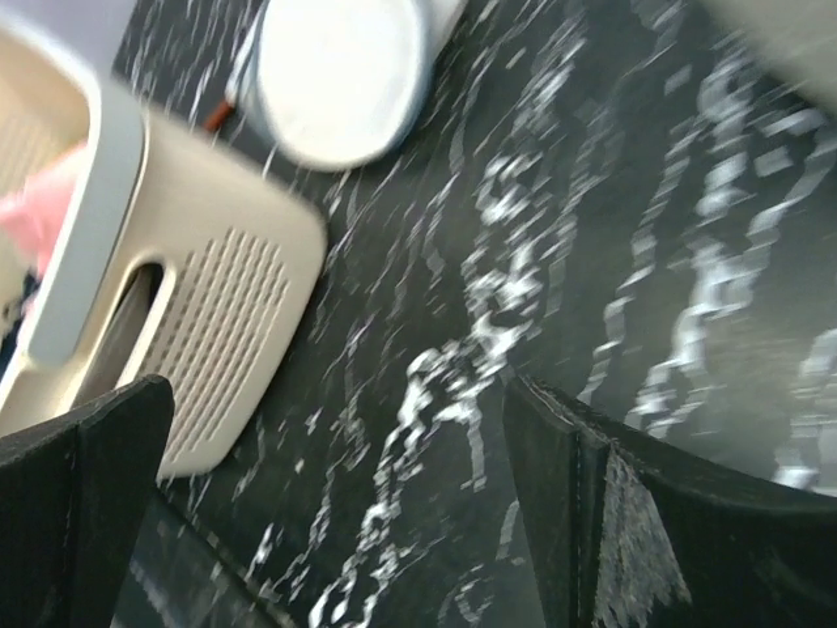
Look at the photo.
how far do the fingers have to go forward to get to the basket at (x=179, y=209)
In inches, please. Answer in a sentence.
I'd say 7 inches.

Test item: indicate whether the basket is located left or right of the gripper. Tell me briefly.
left

